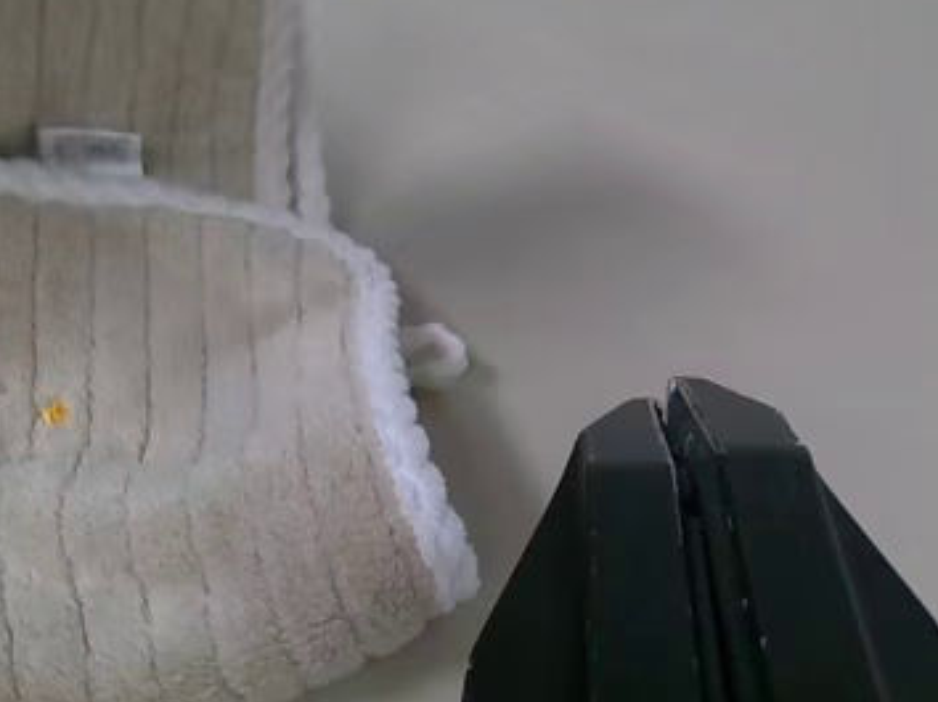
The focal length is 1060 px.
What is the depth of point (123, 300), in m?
0.222
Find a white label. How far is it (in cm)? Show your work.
Position in the image: (67, 147)
Edge pixels: (41, 153), (141, 153)
Size in pixels = 141 - 41 = 100 px
Actual size ~ 2.2 cm
Distance = focal length * actual size / size in pixels = 1060 * 2.2 / 100 = 23.3 cm
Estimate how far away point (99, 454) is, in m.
0.198
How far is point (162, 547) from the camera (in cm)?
17.9
